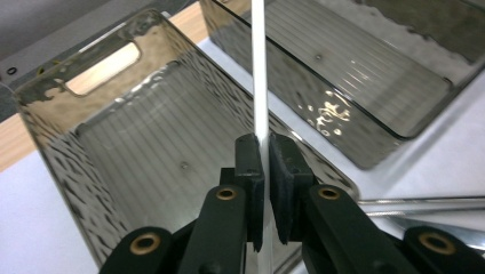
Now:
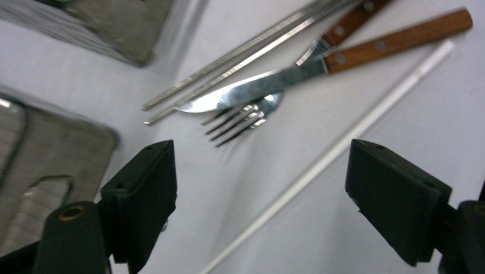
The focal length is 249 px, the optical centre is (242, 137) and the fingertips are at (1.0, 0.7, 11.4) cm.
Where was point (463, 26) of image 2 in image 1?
out of view
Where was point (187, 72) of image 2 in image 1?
[398, 191]
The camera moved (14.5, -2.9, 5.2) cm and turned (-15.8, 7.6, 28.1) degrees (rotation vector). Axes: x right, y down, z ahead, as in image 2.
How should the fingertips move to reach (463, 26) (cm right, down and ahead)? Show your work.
Same point in image 1: out of view, so can't triangulate
Depth ≈ 16.2 cm
Right of the camera = (x - centre x) × depth / focal length = (463 - 242) × 16.2 / 249 = 14.4 cm
Down from the camera = (y - centre y) × depth / focal length = (26 - 137) × 16.2 / 249 = -7.2 cm
From the fingertips = (right, down, depth) - fingertips = (14.4, -7.2, 16.2) - (1.0, 0.7, 11.4) = (13.4, -7.9, 4.8) cm
Between the fingers? no
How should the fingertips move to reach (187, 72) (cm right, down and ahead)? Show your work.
Same point in image 1: (398, 191)
Lens distortion: small
Corrected for the turn = (398, 191) rotated by (15.8, -7.6, -28.1) degrees = (349, 55)
Disparity in x = 349 - 187 = 162 px
Pixels from centre = 349 - 242 = 107 px
Depth = (focal length × move right - pixels from centre × move ahead) / disparity = (249 × 14.5 - 107 × 5.2) / 162 = (3610.5 - 556.4) / 162 = 3054.1 / 162 = 18.9 cm
Right of the camera = (x - centre x) × depth / focal length = (187 - 242) × 18.9 / 249 = -4.2 cm
Down from the camera = (y - centre y) × depth / focal length = (72 - 137) × 18.9 / 249 = -4.9 cm
From the fingertips = (right, down, depth) - fingertips = (-4.2, -4.9, 18.9) - (1.0, 0.7, 11.4) = (-5.2, -5.6, 7.5) cm
Between the fingers? no
